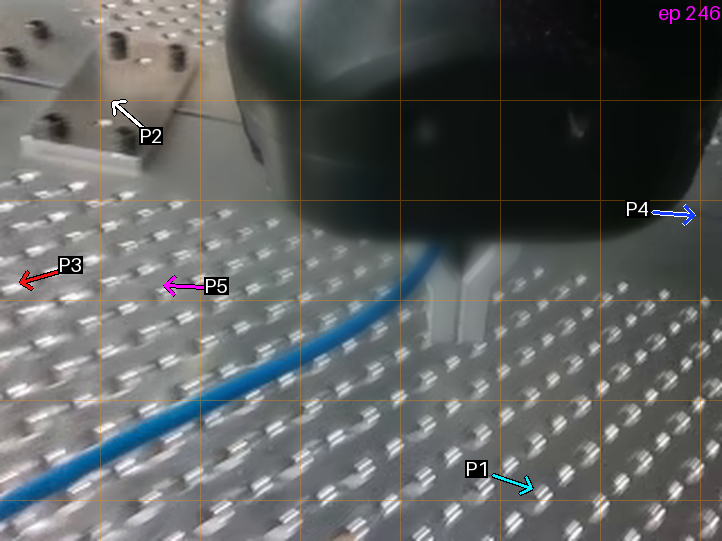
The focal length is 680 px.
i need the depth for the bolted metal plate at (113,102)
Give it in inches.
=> About 13.2 inches
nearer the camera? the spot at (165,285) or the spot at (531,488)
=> The spot at (531,488)
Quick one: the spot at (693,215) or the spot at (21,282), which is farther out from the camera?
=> The spot at (693,215)
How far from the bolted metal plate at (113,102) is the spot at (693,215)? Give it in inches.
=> About 11.7 inches
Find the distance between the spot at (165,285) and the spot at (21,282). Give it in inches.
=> About 1.9 inches
